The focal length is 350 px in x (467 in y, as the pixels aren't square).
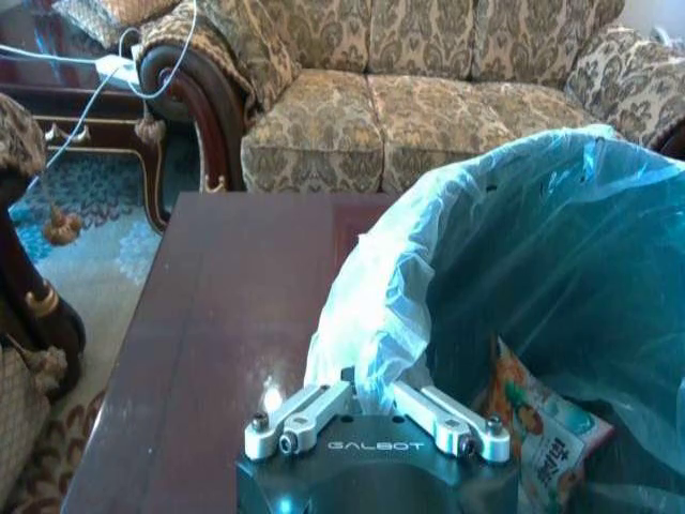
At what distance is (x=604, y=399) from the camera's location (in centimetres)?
27.9

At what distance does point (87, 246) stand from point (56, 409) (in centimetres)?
61.1

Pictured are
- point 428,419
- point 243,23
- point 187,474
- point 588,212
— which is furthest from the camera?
point 243,23

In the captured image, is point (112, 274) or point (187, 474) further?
point (112, 274)

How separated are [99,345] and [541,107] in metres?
1.917

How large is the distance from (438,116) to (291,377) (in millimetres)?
1109

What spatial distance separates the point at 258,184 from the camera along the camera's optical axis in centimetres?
129.4

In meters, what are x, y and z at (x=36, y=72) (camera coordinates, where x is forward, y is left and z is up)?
(1.259, 1.123, 0.505)

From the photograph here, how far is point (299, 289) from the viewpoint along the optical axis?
687mm

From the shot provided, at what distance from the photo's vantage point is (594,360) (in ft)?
0.939

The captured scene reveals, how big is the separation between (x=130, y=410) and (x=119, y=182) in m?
1.514

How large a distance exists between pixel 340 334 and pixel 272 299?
47.8 centimetres

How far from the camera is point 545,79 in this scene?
1.772 metres

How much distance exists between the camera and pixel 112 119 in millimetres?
1282

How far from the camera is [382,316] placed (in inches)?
7.16

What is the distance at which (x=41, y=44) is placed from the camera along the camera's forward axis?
4.595 ft

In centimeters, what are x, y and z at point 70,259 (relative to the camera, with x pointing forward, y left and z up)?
(141.5, 113.2, -0.4)

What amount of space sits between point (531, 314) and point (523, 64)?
178.4cm

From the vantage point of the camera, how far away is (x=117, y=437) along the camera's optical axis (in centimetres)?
48.1

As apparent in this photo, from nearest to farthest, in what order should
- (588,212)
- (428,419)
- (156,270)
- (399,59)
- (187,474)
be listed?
(428,419) < (588,212) < (187,474) < (156,270) < (399,59)

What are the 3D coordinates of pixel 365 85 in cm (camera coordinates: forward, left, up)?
(161.6, -8.7, 60.4)

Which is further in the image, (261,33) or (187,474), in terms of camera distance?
(261,33)

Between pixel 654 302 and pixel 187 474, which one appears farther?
pixel 187 474
